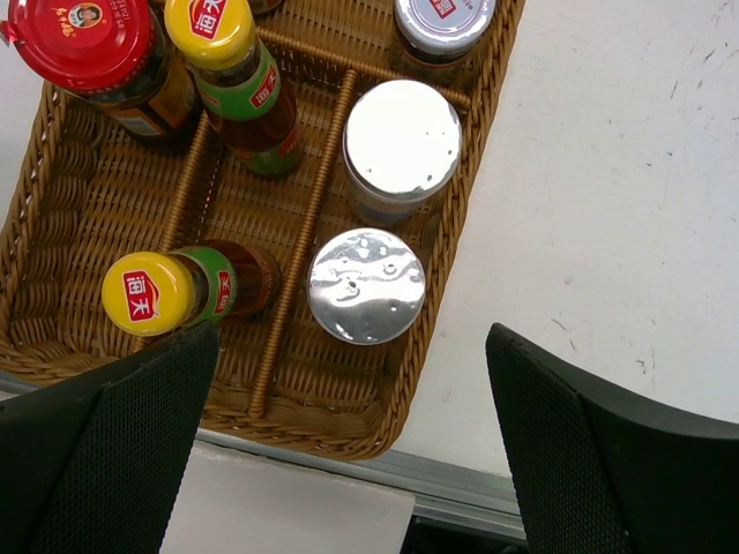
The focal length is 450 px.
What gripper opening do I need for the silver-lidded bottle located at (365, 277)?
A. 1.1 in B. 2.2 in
B
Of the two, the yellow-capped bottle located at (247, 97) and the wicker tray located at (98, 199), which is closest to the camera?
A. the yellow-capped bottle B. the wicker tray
A
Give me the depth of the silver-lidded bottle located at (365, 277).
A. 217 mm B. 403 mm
A
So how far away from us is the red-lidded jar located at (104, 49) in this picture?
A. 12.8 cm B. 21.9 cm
B
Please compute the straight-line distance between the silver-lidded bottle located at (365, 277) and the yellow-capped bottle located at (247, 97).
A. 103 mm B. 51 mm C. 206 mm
A
